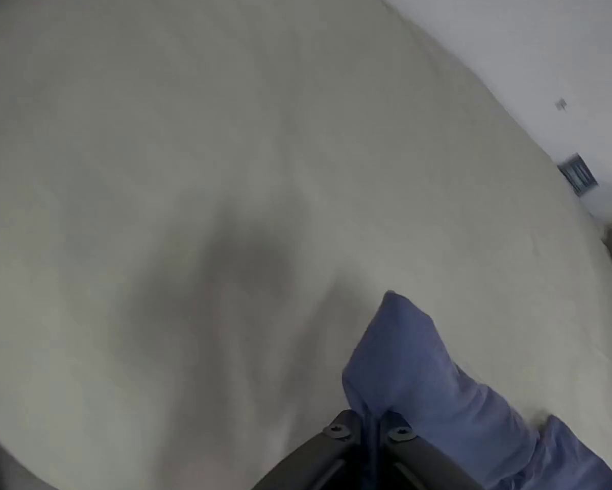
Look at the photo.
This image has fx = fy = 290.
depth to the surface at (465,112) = 50.0 cm
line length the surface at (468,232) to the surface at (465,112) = 34.5 cm
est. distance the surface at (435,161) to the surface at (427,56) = 43.8 cm
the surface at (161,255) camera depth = 17.5 cm
